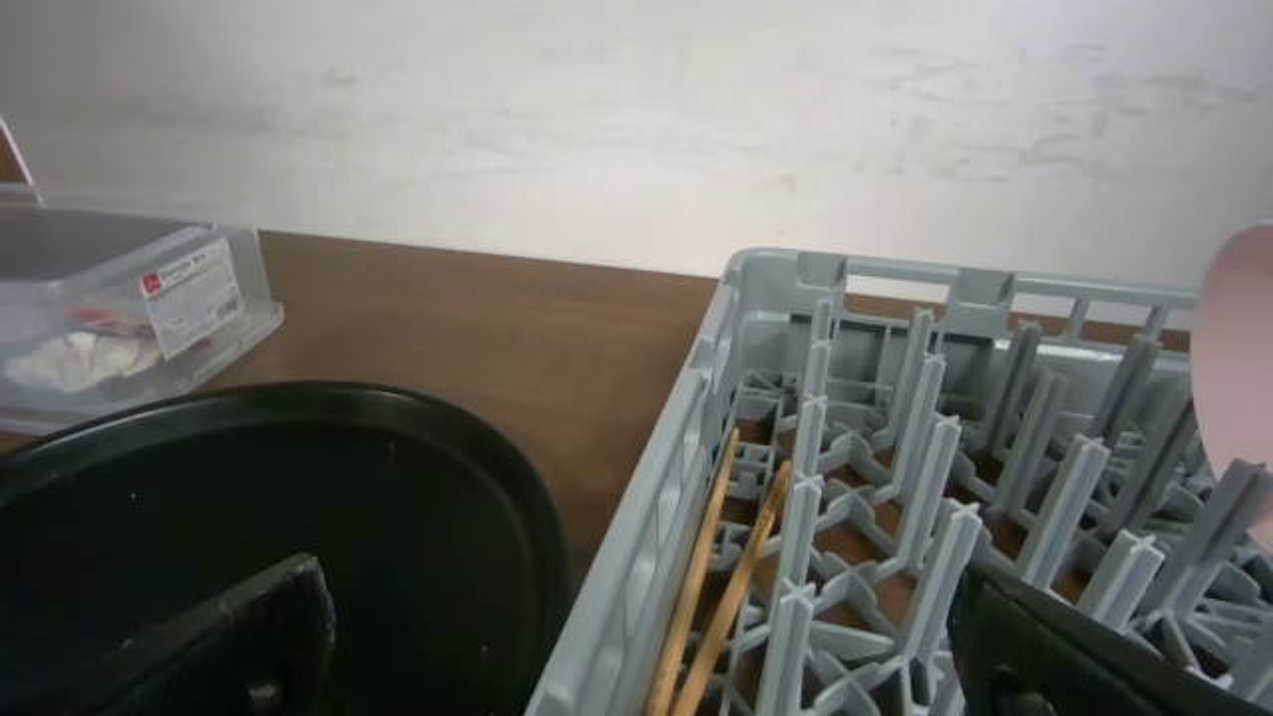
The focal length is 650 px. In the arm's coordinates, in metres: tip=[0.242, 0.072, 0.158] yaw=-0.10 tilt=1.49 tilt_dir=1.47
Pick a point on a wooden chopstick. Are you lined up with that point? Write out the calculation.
Wooden chopstick: at (679, 633)
Spot straight below the gripper: below the image
Error right in the image ≈ 0.017 m
Error up in the image ≈ 0.104 m
Image right, in the arm's axes = (cos(yaw), sin(yaw)) = (cos(-0.10), sin(-0.10)) = (0.995, -0.100)
Image up, in the arm's axes = (-sin(yaw), cos(yaw)) = (0.100, 0.995)
Move = error right * image right + error up * image up = 0.017 * (0.995, -0.100) + 0.104 * (0.100, 0.995) = (0.027, 0.102) m
Target = tip + move = (0.242, 0.072) + (0.027, 0.102) = (0.269, 0.174) m
Distance to move = sqrt(0.027^2 + 0.102^2) = 0.106 m
Lined up (within 0.02 m)? 0.106 >= 0.02, so no
